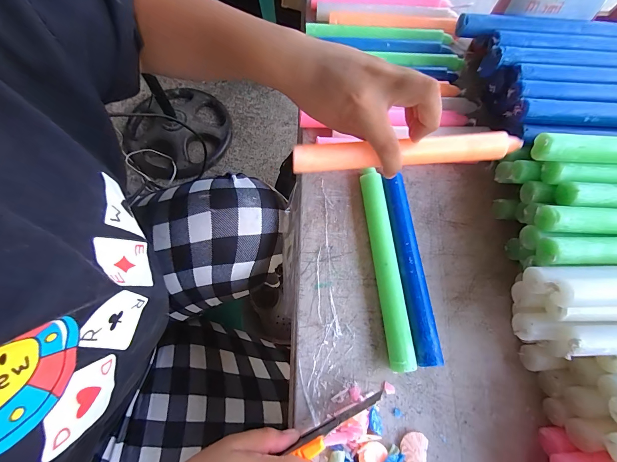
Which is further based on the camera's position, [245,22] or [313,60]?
[245,22]

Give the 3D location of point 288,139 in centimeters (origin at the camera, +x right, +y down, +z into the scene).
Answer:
(-8.1, -37.6, 120.2)

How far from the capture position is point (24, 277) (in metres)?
0.170

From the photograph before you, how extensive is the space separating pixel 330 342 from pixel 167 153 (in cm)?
108.9

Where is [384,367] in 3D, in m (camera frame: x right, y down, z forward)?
(0.071, 0.129, 0.275)

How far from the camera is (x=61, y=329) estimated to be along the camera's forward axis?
0.662 ft

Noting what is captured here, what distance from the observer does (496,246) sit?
32.2 centimetres

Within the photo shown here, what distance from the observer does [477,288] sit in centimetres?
30.6

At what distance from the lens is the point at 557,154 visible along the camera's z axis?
25.1 cm

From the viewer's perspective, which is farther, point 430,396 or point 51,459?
point 430,396

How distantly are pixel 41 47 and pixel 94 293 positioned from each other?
172mm

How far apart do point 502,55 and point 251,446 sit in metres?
0.439

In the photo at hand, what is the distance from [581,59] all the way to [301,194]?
33.6cm

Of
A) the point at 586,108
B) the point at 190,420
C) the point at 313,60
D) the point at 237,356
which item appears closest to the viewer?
the point at 313,60

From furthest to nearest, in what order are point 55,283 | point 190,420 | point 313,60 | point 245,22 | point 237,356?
point 237,356 > point 190,420 > point 245,22 > point 313,60 > point 55,283

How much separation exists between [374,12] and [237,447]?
521mm

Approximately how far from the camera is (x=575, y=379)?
0.832ft

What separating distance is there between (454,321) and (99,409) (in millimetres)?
326

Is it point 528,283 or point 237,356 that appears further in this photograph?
point 237,356

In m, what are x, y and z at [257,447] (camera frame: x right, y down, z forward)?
(-0.040, 0.168, 0.228)

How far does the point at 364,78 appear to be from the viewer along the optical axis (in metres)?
0.221

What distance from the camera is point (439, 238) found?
0.321m

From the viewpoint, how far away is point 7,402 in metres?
0.172
